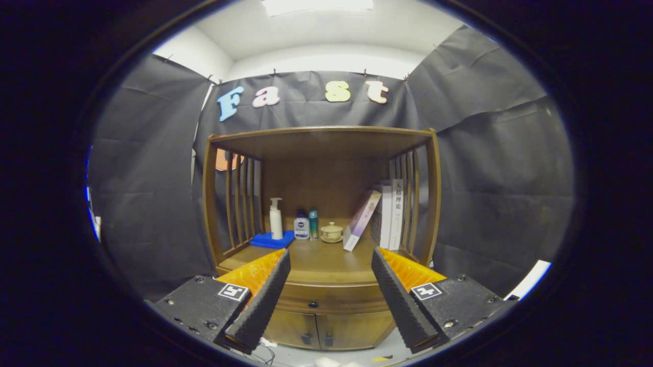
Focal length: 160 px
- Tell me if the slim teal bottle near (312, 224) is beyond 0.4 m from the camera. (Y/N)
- Y
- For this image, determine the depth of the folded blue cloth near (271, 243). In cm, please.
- approx. 51.8 cm
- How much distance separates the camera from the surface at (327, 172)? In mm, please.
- approx. 654 mm
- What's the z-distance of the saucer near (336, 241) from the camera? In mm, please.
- approx. 576 mm
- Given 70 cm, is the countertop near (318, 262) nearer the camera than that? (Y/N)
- Y
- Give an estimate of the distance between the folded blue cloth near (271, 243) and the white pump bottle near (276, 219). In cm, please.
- approx. 10.9 cm
